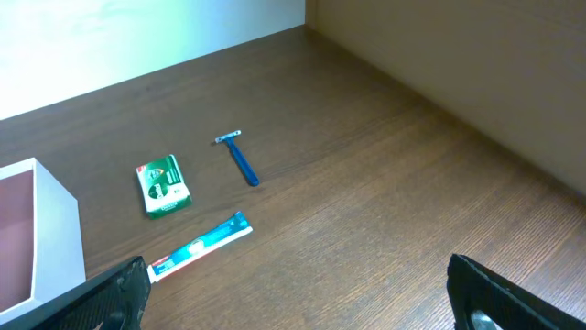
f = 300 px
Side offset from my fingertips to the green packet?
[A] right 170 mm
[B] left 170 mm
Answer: [B]
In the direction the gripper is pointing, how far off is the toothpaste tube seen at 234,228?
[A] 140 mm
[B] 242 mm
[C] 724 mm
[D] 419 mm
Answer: [B]
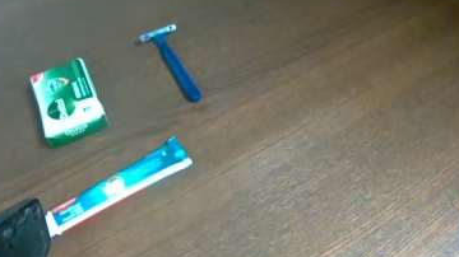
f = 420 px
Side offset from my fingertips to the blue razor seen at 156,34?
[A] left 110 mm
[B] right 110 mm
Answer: [A]
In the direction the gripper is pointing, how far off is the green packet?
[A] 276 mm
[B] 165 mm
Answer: [A]
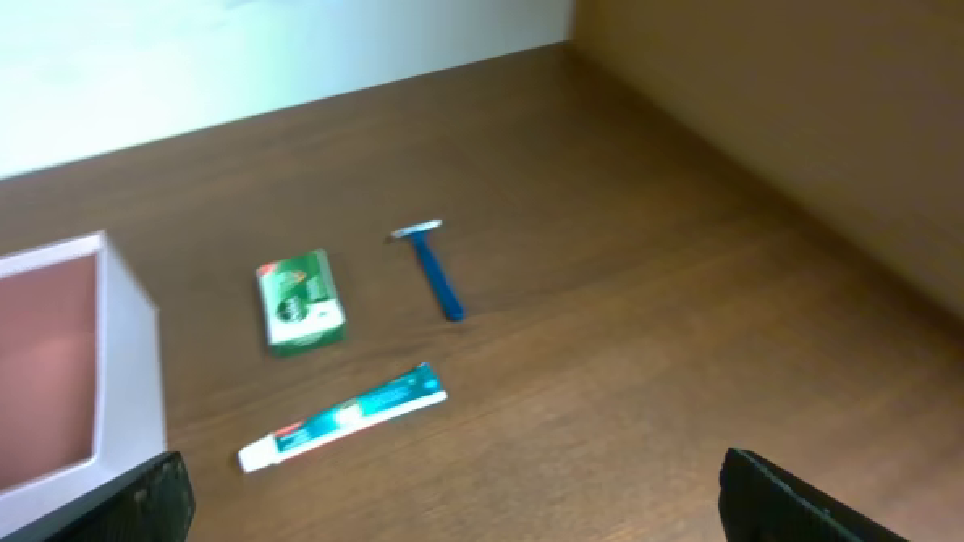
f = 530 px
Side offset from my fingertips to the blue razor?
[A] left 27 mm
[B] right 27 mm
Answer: [A]
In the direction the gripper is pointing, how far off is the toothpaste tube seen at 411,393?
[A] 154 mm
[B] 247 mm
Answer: [B]
